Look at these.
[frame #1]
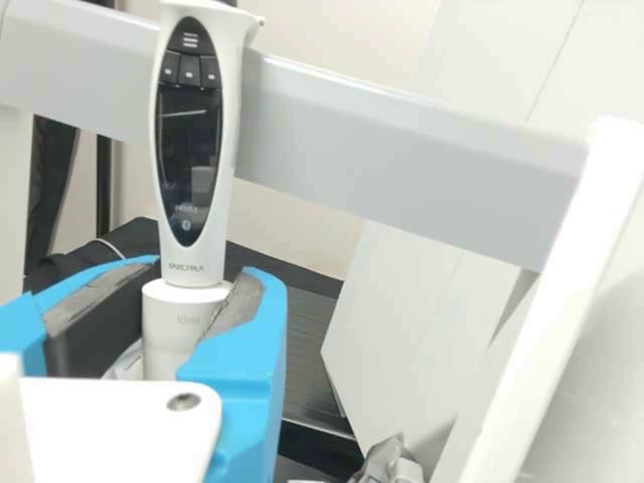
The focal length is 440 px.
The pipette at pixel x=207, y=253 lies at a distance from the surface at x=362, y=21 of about 93.2 centimetres.
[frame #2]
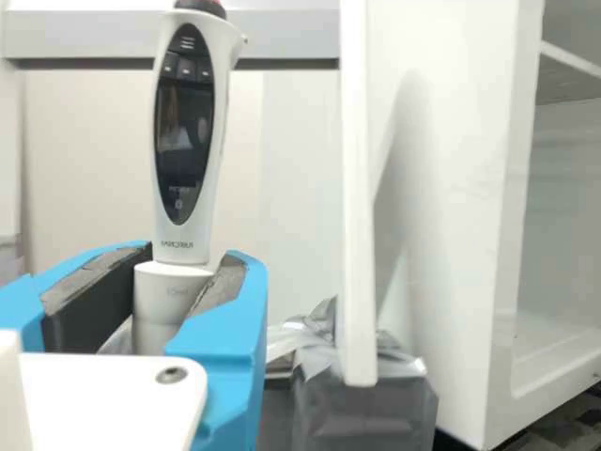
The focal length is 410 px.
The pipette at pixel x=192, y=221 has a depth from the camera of 12.6 centimetres.
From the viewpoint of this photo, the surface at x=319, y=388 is 28.1 centimetres away.
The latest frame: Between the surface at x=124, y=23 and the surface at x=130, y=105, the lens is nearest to the surface at x=124, y=23.
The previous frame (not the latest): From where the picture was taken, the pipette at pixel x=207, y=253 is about 12.6 centimetres away.
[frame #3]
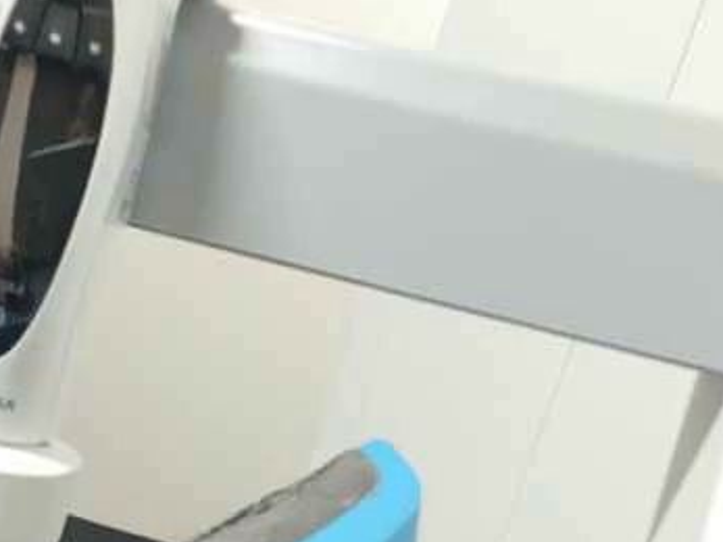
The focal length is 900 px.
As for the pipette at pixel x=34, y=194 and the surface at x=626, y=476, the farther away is the surface at x=626, y=476.
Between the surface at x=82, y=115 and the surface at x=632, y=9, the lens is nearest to the surface at x=82, y=115.
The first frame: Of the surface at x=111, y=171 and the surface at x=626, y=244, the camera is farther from the surface at x=111, y=171.
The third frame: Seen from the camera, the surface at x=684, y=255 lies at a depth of 19.5 centimetres.
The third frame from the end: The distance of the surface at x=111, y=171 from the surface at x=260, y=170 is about 127.5 centimetres.
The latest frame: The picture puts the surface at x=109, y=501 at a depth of 119.0 centimetres.
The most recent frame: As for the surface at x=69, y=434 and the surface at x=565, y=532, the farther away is the surface at x=69, y=434.
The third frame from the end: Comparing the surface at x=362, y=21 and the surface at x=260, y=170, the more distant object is the surface at x=362, y=21.
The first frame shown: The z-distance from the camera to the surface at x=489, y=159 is 16.5 centimetres.
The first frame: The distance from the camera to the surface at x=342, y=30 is 93.4 centimetres.
